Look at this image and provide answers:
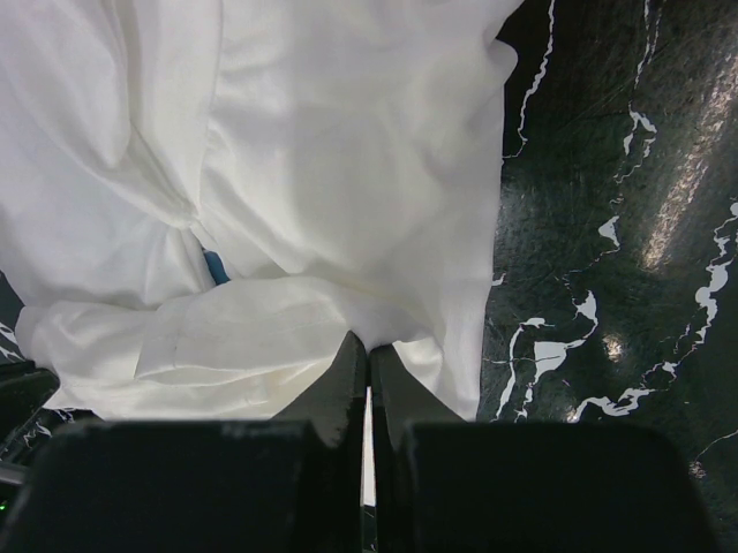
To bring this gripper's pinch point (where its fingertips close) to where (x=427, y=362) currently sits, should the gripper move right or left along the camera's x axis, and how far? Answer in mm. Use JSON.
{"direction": "right", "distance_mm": 23}

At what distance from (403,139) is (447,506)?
121mm

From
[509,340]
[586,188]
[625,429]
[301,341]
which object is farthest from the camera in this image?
[509,340]

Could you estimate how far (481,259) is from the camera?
15.8cm

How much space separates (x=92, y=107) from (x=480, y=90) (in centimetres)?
12.2

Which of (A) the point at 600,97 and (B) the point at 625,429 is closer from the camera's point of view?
(B) the point at 625,429

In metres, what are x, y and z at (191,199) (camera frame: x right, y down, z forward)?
(-0.065, -0.029, 0.162)

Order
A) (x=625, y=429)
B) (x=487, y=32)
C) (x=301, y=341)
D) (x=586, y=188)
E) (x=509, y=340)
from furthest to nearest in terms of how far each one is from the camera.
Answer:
1. (x=509, y=340)
2. (x=301, y=341)
3. (x=586, y=188)
4. (x=487, y=32)
5. (x=625, y=429)

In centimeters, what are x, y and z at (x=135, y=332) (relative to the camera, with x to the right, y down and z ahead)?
(-10.4, 2.2, 19.5)

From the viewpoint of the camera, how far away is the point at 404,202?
0.15 meters

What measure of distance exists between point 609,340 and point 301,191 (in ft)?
0.43

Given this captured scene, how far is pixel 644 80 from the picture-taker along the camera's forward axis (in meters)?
0.12

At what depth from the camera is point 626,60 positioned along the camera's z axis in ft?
0.39

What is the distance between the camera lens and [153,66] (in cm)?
13.6

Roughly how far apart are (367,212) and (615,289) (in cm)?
9.4

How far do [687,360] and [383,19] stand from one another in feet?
0.54

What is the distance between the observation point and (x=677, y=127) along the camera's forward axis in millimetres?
125

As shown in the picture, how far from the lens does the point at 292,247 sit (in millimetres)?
158

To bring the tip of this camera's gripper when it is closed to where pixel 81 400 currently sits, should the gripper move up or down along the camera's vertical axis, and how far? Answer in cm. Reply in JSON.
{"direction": "down", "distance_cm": 3.8}

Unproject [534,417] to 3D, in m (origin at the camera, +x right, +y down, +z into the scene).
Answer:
(0.077, 0.065, 0.215)

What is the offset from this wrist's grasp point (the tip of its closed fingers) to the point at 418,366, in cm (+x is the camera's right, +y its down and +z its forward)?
(1.9, 1.4, 2.9)

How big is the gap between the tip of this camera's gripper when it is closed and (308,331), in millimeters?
25

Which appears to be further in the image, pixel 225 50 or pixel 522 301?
pixel 522 301

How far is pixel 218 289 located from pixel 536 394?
0.15 m

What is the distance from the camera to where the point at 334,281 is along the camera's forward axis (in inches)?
6.31

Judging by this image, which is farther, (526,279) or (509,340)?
(509,340)

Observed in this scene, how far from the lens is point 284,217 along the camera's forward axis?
0.499ft
